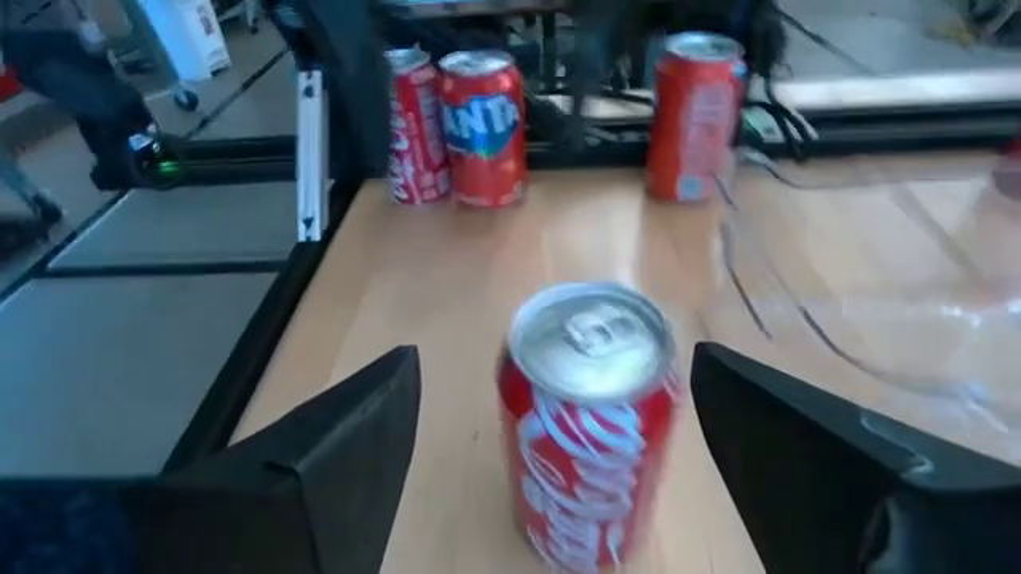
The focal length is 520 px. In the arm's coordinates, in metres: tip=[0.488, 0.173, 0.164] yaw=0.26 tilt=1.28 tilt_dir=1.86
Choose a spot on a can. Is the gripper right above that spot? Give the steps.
Can: pixel (591, 418)
Going straight down, the gripper lands: below the image
Offset right in the image ≈ 0.009 m
Offset up in the image ≈ 0.023 m
Image right, in the arm's axes = (cos(yaw), sin(yaw)) = (cos(0.26), sin(0.26)) = (0.966, 0.257)
Image up, in the arm's axes = (-sin(yaw), cos(yaw)) = (-0.257, 0.966)
Move = offset right · image right + offset up · image up = 0.009 · (0.966, 0.257) + 0.023 · (-0.257, 0.966) = (0.003, 0.025) m
Target = tip + move = (0.488, 0.173) + (0.003, 0.025) = (0.491, 0.198) m
Distance to move = √(0.003² + 0.025²) = 0.025 m
Lined up (within 0.02 m)? 0.025 ≥ 0.02, so no
